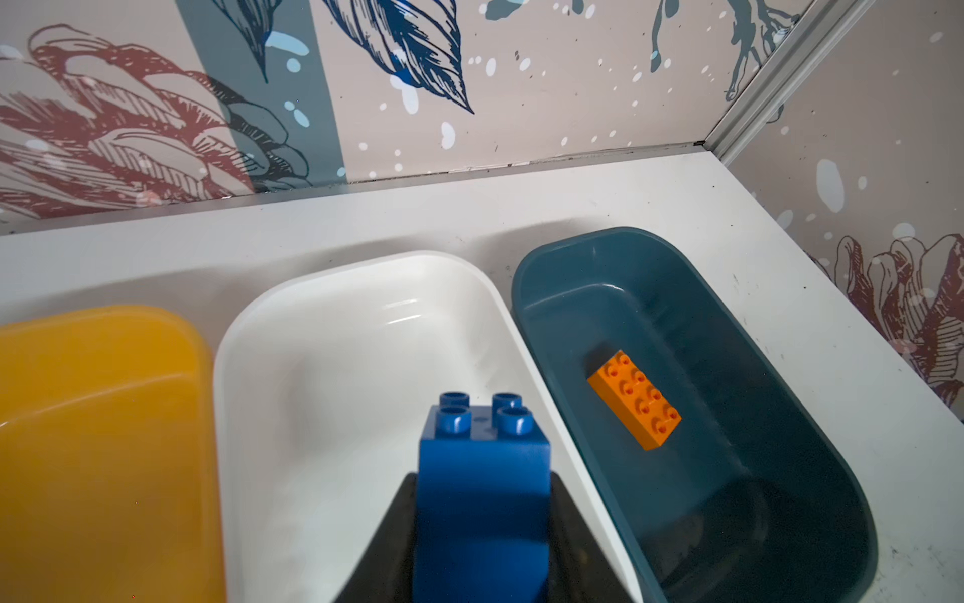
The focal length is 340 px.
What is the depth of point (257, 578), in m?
0.15
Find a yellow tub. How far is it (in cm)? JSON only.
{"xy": [108, 459], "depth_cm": 19.4}
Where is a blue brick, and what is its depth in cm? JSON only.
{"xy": [483, 468], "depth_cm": 7.5}
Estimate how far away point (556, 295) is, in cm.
30.7
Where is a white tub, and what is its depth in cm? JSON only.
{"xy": [343, 353], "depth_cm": 24.7}
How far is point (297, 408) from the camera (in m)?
0.23
